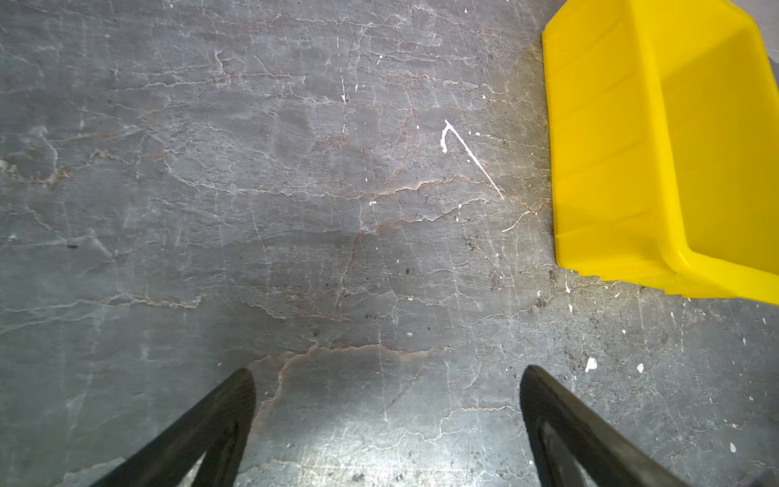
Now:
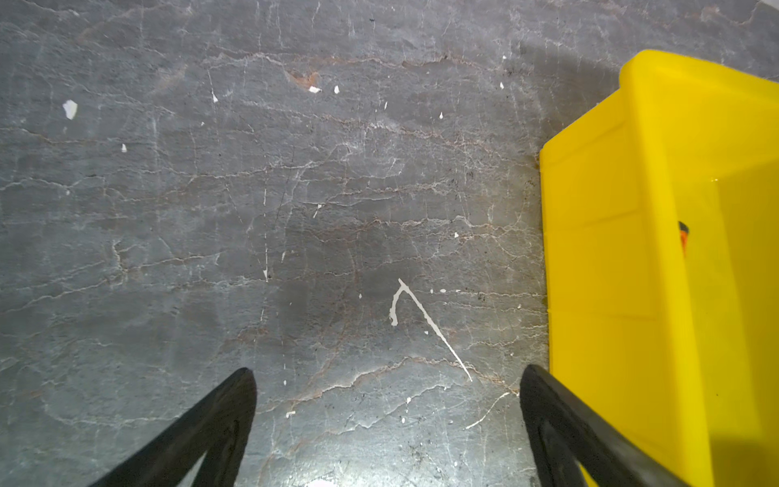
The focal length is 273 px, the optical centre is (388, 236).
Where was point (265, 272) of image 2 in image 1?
[343, 96]
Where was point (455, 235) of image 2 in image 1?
[483, 97]
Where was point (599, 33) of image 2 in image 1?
out of view
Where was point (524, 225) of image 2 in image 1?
[531, 99]
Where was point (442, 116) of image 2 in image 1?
[466, 11]
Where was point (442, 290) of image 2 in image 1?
[477, 133]
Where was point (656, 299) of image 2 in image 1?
[638, 89]
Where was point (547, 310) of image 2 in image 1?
[550, 159]
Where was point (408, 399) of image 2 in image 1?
[459, 205]
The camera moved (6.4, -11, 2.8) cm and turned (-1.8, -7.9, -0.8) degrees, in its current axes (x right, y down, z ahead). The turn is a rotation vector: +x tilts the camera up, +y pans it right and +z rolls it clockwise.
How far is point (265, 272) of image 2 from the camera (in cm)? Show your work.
Same point in image 1: (343, 96)
Lens distortion: small, but non-square pixels can throw off triangulation
Depth by eye ≈ 15.1 cm
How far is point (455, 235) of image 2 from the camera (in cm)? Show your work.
Same point in image 1: (483, 97)
Lens distortion: small, but non-square pixels can throw off triangulation
Depth by eye ≈ 17.6 cm
